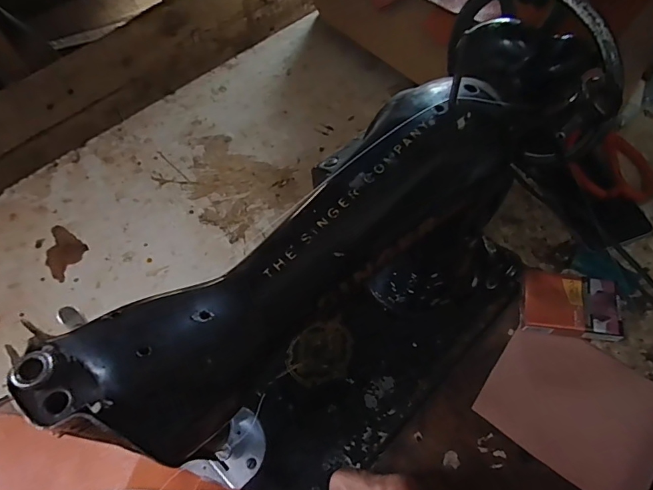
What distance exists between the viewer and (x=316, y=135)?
481mm

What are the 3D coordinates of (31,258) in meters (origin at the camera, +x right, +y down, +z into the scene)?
(-0.258, 0.015, 0.430)

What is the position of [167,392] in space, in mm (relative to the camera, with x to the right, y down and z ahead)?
(-65, 62, 186)

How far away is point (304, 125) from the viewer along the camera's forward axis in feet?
1.607

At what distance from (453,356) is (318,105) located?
1.048ft

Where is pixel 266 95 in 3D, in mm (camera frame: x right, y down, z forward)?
(-62, -168, 519)

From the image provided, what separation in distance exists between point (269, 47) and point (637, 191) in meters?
0.453

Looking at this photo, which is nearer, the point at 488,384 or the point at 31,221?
the point at 488,384

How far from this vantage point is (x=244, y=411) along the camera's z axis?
1.115ft

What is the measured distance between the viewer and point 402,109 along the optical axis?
0.806 ft

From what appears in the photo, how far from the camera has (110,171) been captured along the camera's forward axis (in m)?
0.476

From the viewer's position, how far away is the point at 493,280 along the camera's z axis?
14.84 inches

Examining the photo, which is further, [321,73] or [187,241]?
[321,73]

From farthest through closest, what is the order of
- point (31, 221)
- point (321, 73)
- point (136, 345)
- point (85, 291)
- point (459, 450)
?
point (321, 73) > point (31, 221) > point (85, 291) > point (459, 450) > point (136, 345)

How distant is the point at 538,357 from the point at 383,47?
35.7 centimetres

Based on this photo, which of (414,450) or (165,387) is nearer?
(165,387)

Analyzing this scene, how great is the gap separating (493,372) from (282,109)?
36.1 centimetres

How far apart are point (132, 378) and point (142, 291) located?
0.790 ft

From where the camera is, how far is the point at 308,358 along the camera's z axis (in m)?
0.358

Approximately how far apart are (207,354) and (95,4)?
1.135 m

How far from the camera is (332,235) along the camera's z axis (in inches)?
8.52

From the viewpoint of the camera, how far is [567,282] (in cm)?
34.5

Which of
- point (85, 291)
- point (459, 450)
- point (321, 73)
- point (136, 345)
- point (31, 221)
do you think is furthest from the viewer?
point (321, 73)
